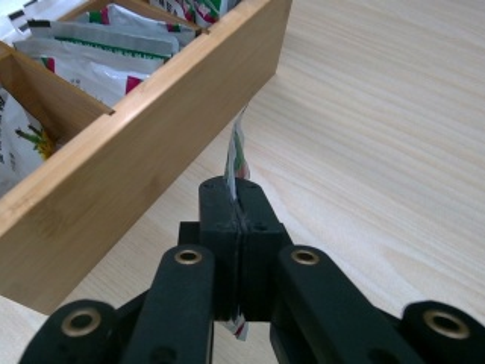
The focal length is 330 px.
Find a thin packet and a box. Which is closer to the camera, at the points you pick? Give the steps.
Thin packet: pixel (132, 41), depth ≈ 16.1 cm
Box: pixel (29, 247), depth ≈ 12.6 cm
Comparison: 12.6 < 16.1
Closer: box
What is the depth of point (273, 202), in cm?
20.0
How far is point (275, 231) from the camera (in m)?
0.08
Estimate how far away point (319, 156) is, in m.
0.22
